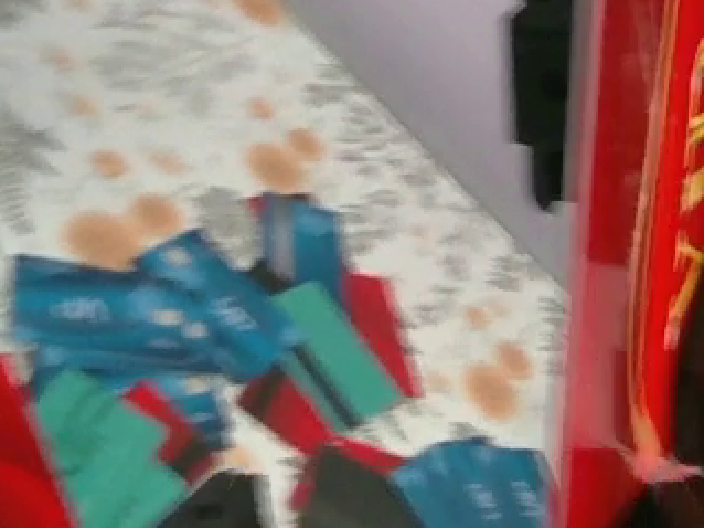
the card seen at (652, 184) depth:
0.082 m.
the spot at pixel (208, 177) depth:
0.575 m.
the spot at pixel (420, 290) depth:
0.623 m.
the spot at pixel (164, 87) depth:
0.603 m.
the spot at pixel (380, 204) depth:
0.656 m.
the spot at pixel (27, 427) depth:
0.417 m.
